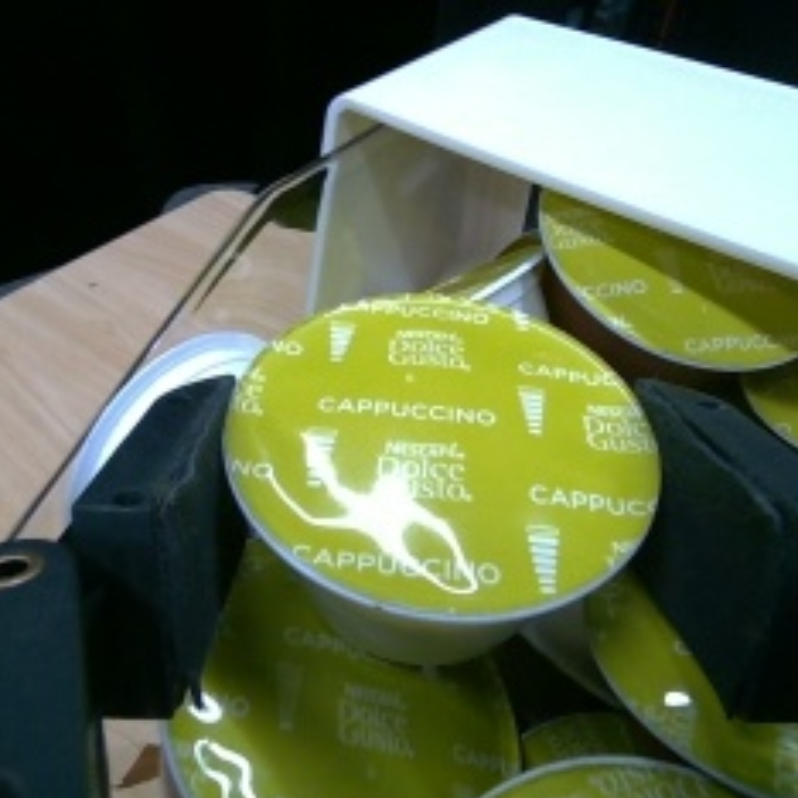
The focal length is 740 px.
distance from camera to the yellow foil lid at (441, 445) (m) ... 0.08
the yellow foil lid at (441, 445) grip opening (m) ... 0.05
